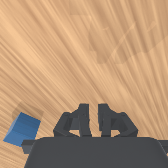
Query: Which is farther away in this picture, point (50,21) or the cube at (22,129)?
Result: The cube at (22,129)
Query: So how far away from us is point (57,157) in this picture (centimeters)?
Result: 8.6 centimeters
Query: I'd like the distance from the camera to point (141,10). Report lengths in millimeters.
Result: 132 millimeters
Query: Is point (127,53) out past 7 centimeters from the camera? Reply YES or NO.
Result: YES
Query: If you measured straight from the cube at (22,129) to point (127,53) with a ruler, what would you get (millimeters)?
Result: 191 millimeters
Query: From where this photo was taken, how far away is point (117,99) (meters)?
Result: 0.207 meters
